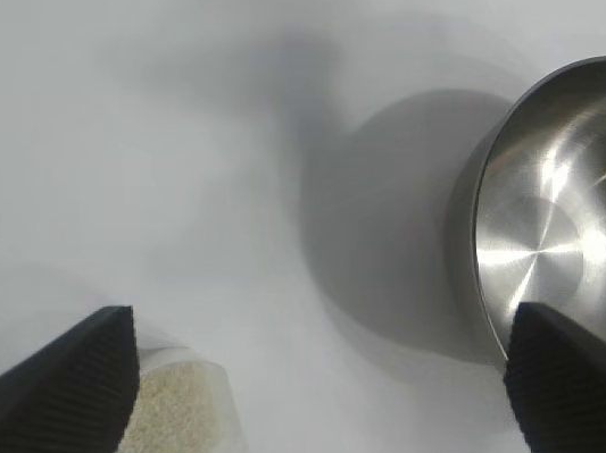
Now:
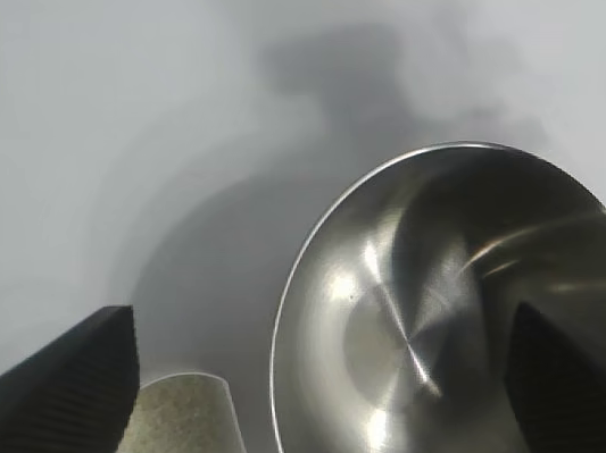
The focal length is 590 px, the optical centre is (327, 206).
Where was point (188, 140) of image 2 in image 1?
[186, 126]
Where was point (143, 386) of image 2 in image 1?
[142, 373]
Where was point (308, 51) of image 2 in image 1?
[308, 37]
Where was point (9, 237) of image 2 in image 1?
[6, 224]
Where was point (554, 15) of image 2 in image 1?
[556, 1]
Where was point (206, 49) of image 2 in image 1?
[204, 34]
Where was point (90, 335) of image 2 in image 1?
on the gripper
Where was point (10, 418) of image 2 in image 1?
on the gripper
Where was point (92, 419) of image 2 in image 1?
on the gripper
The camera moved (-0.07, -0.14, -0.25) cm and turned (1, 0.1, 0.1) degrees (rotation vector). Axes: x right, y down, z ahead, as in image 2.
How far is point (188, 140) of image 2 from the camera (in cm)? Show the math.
Same point in image 1: (186, 126)
Lens distortion: small
Without the rotation = (186, 126) rotated by (-1, -0.1, -0.1) degrees = (185, 137)
Parallax in x = 185 - 188 = -3 px, too small to triangulate
Depth: about 34.3 cm
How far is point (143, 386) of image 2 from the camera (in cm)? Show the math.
Same point in image 1: (142, 373)
Lens distortion: small
Without the rotation = (142, 373) rotated by (-1, -0.1, -0.1) degrees = (140, 385)
Parallax in x = 140 - 143 = -3 px, too small to triangulate
Depth: about 32.2 cm
